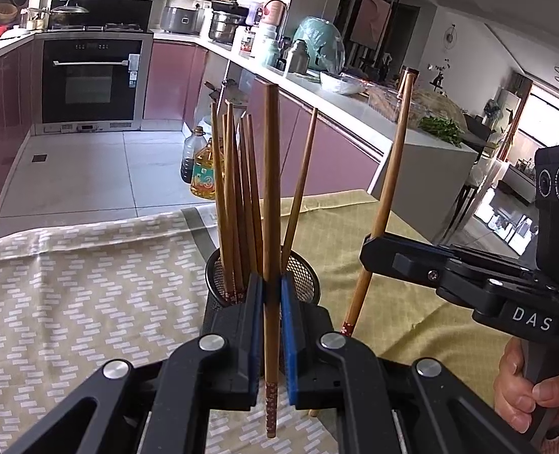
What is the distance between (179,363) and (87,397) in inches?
1.03

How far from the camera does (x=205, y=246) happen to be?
385mm

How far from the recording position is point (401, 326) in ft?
1.183

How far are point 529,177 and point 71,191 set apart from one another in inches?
220.30

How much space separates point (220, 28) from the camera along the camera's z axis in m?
1.780

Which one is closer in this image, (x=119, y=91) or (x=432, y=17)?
(x=119, y=91)

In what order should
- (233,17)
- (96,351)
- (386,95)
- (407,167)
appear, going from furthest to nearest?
(233,17) > (386,95) > (407,167) > (96,351)

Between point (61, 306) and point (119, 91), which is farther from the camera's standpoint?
point (119, 91)

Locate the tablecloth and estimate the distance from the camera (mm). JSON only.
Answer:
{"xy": [75, 278], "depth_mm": 281}

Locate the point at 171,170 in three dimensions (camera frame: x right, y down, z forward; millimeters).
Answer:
(-701, -362, 1916)

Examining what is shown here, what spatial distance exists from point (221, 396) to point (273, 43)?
163.4 centimetres

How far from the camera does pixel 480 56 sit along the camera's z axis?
13.469ft

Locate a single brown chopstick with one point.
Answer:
[270, 228]

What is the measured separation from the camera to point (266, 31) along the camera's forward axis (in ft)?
5.158

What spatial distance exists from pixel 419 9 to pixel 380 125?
407.7cm

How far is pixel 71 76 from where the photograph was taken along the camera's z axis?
1.666 metres

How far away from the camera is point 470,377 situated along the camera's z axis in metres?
0.307

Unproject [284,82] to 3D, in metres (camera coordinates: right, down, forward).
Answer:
(0.021, -0.548, 1.096)

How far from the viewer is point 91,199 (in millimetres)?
1467
